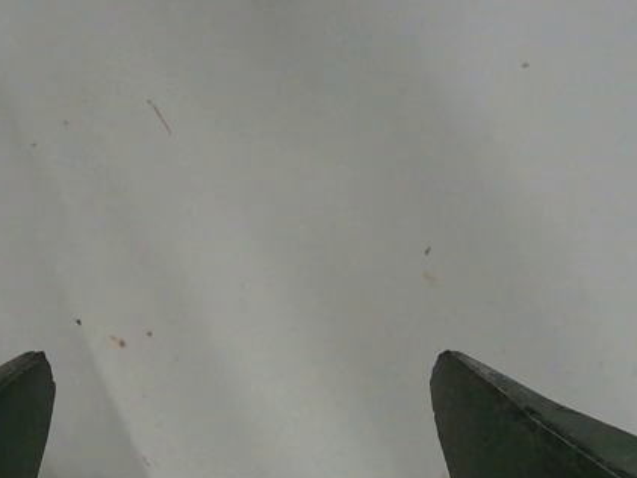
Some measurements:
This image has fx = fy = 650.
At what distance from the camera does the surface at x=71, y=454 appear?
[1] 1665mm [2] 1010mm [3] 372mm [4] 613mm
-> [3] 372mm
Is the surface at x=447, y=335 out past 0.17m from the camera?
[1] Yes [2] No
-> [1] Yes
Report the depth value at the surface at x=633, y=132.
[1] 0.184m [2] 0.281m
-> [2] 0.281m
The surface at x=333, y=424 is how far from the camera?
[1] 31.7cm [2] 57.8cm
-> [1] 31.7cm
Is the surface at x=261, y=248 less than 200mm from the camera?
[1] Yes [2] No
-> [2] No
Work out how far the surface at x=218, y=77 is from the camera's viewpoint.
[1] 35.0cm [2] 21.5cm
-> [1] 35.0cm
